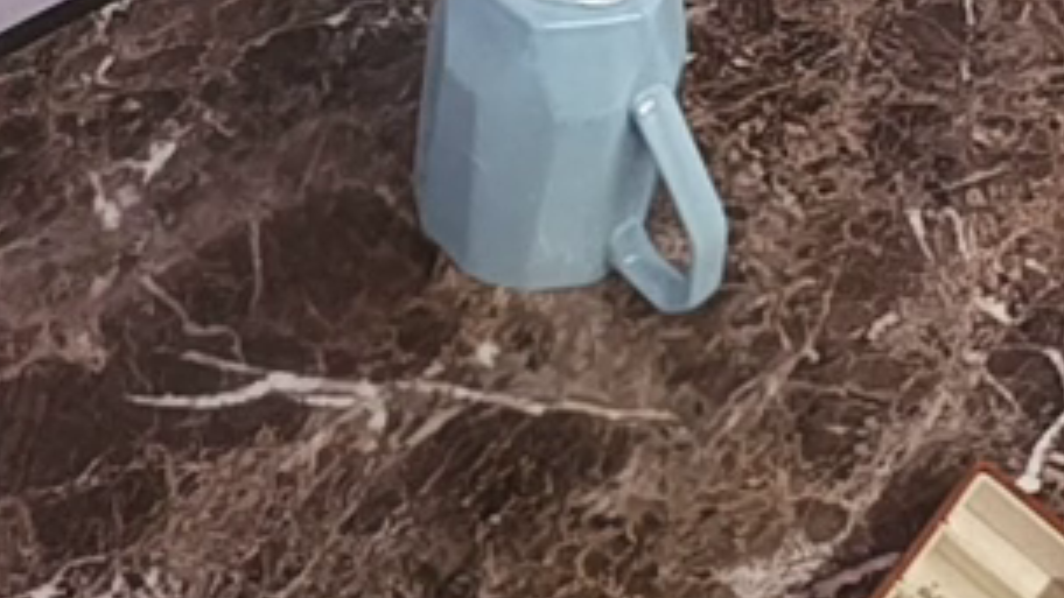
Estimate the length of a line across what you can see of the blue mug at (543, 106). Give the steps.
Actual span ≈ 7.9 cm
Edges: (421, 106), (677, 106)
Span in the image = 677 - 421 = 256 px
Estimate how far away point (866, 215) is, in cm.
43.7
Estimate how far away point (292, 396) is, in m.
0.36
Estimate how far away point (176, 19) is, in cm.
45.0
